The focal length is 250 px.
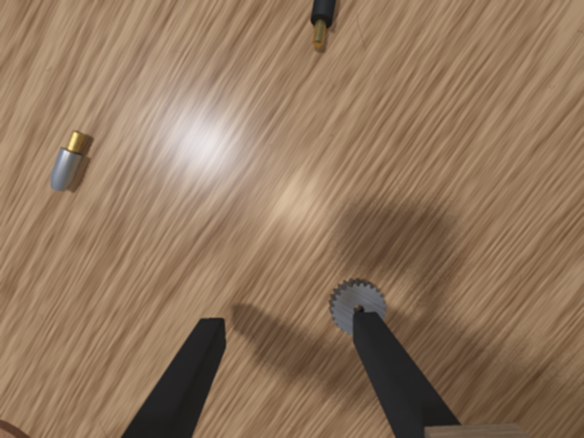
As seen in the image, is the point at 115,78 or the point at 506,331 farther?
the point at 506,331

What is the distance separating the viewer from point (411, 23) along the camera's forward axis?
131 millimetres

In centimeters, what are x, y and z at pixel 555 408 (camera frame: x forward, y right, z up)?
(16.1, 17.1, -12.3)

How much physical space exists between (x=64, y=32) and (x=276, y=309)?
0.187 meters

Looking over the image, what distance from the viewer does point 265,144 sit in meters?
0.137

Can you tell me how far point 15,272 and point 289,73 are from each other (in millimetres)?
193

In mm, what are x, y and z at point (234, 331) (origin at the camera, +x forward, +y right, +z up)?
(151, -35, -68)

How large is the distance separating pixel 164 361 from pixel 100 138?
135 millimetres

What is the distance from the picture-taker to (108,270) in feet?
0.474

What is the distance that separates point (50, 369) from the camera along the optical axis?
152 mm

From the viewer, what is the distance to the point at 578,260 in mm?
149

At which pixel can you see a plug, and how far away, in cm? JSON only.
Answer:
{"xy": [67, 162], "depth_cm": 12.8}

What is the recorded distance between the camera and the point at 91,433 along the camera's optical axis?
0.518 feet

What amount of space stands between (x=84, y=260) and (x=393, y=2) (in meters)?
0.221

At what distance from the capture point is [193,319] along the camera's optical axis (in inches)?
5.88

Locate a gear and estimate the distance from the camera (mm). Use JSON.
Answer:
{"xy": [352, 297], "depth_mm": 140}

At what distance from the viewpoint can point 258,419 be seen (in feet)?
0.520

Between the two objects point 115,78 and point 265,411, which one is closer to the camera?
point 115,78
